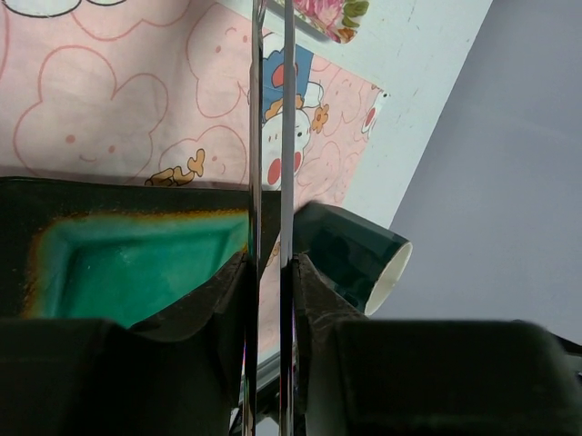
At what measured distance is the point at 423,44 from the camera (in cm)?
42.6

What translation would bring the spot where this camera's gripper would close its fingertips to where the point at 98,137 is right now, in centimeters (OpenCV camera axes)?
(-8.8, -5.9, 2.9)

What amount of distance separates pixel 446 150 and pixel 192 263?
0.572 m

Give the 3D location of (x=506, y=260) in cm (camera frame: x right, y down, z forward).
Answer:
(40.4, 7.1, 64.4)

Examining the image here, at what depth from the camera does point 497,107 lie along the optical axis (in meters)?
0.621

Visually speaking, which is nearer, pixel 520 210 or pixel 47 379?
pixel 47 379

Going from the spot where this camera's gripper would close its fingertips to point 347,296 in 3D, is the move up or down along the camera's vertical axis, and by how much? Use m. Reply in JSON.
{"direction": "down", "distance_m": 0.052}

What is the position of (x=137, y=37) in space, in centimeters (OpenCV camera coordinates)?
(-7.0, -8.8, 17.0)

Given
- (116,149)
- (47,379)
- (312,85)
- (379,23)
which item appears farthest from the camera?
(379,23)

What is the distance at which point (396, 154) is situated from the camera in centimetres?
52.9

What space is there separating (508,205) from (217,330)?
2.293 ft

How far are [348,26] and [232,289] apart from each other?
25.5 cm

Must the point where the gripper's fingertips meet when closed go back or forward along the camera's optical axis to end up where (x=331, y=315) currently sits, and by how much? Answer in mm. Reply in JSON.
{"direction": "back", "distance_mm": 67}

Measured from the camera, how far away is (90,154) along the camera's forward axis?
0.586 ft

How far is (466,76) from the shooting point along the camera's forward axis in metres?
0.629

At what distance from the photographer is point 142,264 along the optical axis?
230 mm

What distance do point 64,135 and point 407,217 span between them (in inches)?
26.29

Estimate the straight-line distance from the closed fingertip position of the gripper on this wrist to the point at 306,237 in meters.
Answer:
0.211

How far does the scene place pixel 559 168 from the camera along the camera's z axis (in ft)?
1.918

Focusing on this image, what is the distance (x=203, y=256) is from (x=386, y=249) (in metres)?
0.159

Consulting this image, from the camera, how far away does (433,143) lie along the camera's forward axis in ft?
2.185

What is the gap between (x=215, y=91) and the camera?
0.220 m

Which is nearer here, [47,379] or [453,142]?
[47,379]

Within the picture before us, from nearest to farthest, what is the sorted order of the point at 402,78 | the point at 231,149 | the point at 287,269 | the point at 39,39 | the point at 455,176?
the point at 287,269 < the point at 39,39 < the point at 231,149 < the point at 402,78 < the point at 455,176

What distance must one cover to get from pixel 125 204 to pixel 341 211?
0.230 meters

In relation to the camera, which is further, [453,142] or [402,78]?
[453,142]

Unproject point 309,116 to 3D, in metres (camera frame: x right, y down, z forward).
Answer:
(0.022, -0.090, 0.307)
